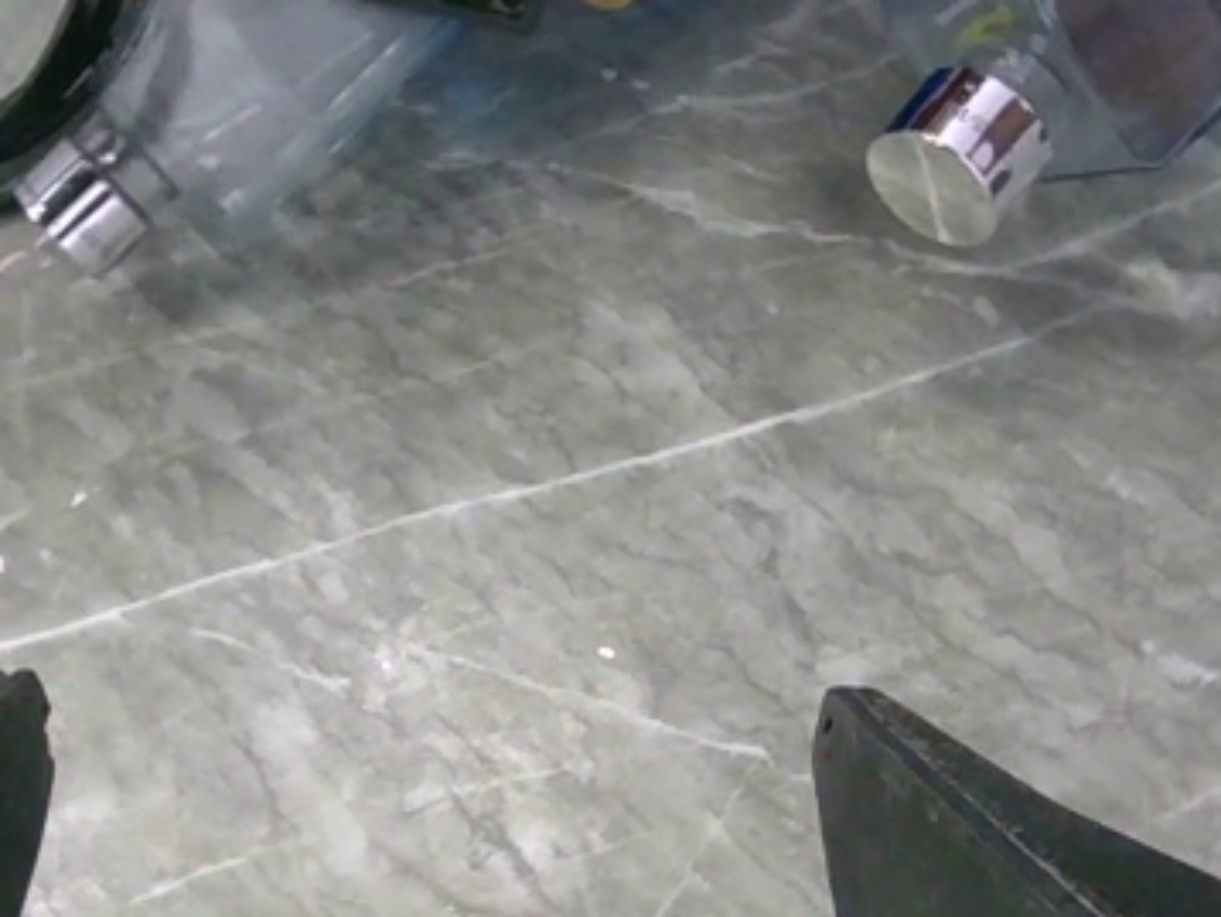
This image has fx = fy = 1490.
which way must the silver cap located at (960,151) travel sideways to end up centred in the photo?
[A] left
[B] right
[A] left
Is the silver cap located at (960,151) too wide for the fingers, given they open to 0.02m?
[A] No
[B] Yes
[B] Yes
